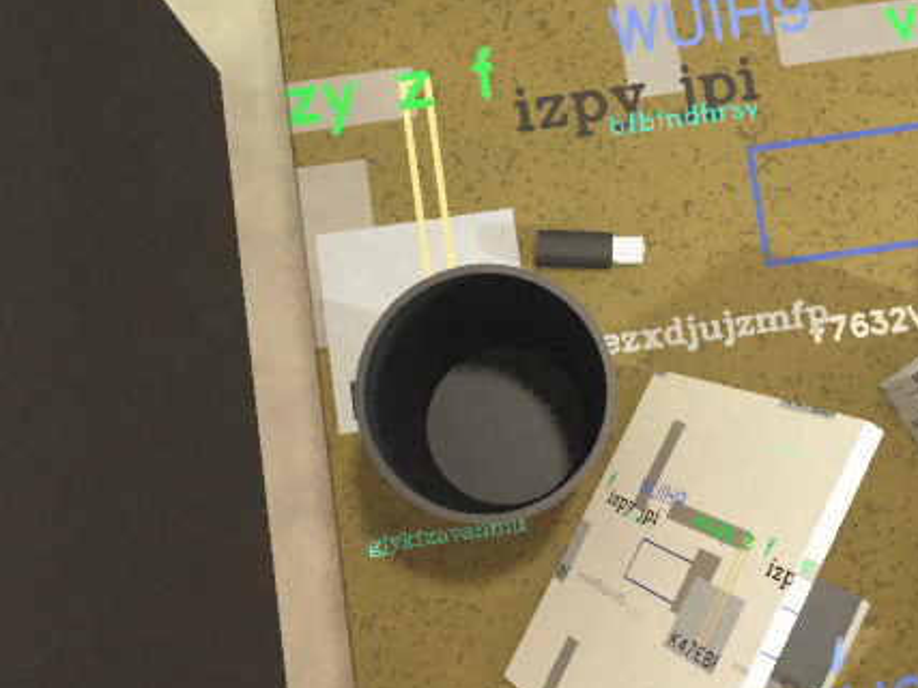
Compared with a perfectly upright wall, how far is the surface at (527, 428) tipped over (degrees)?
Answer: 90
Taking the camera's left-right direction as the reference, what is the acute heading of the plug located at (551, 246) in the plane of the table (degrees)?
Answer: 2
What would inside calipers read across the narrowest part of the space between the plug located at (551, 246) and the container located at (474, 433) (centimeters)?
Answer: 3.9
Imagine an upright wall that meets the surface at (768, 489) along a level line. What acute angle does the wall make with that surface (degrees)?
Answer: 35
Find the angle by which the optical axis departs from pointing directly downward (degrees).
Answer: 10
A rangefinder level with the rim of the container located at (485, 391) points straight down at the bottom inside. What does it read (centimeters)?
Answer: 14.6
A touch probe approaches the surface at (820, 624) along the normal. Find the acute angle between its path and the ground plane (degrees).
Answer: 90
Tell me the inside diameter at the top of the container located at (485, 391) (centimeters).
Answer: 8.3
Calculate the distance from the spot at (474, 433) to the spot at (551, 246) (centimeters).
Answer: 9.8
